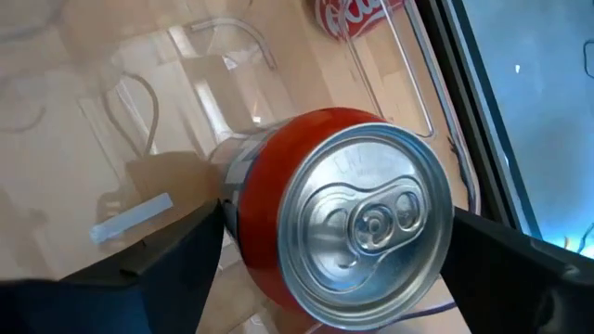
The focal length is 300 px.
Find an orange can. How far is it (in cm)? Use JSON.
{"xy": [348, 218], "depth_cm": 7.9}
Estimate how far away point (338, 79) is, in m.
0.219
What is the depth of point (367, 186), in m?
0.081
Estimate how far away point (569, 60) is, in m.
1.573
